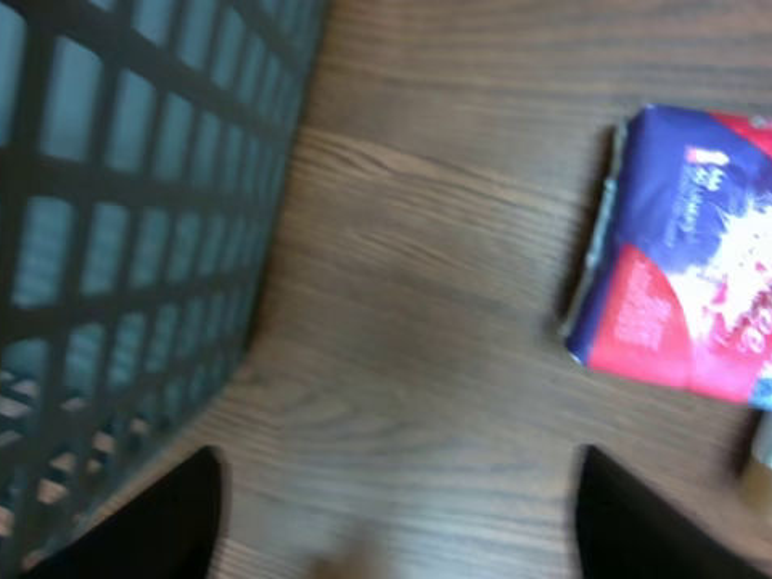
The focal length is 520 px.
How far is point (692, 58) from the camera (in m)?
0.286
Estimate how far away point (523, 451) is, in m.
0.321
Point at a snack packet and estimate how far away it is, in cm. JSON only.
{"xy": [747, 238], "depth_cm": 23.4}
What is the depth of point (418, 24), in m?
0.309
